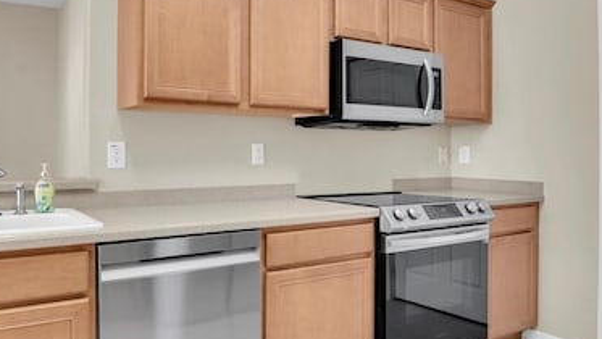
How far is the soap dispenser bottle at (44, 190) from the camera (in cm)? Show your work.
Edge pixels: (44, 162), (44, 213)
True size ≈ 20.8 cm
Size in pixels = 213 - 162 = 51 px
Focal length ≈ 510 px
Distance from the camera = focal length * true size / size in pixels = 510 * 20.8 / 51 = 208.0 cm
